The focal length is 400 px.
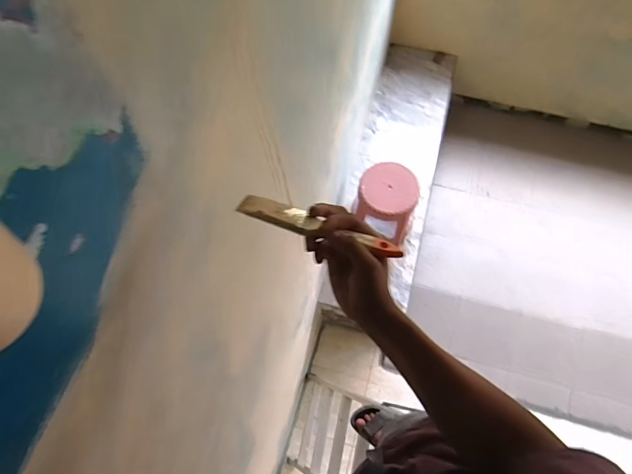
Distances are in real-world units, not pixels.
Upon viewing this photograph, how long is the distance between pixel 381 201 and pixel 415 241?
19.13 inches

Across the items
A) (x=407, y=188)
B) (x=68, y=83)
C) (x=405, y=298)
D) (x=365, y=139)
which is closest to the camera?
(x=68, y=83)

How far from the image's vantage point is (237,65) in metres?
0.535

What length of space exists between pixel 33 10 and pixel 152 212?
20.9cm

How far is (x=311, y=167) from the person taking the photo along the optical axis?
1200 millimetres

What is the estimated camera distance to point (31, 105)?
0.865 ft

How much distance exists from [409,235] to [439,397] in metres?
1.933

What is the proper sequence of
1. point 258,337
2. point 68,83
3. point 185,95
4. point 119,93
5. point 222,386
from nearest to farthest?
point 68,83 < point 119,93 < point 185,95 < point 222,386 < point 258,337

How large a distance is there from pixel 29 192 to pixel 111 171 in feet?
0.257

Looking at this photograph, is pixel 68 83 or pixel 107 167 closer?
pixel 68 83

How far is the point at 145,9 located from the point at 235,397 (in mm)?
854

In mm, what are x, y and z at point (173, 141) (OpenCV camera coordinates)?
(-151, -102, 423)

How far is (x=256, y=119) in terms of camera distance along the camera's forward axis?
669 millimetres

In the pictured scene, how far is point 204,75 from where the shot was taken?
1.470ft

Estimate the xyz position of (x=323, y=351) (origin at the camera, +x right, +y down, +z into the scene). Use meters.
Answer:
(0.049, 0.733, 2.564)

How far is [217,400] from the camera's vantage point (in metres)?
0.837

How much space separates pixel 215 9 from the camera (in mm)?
439

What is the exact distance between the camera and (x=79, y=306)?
357 millimetres

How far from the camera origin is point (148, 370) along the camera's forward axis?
0.508 m

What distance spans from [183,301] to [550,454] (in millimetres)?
449

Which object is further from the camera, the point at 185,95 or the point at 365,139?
the point at 365,139

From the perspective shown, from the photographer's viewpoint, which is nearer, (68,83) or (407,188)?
(68,83)

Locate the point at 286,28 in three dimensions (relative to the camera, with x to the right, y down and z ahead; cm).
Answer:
(-5.9, -42.1, 79.0)
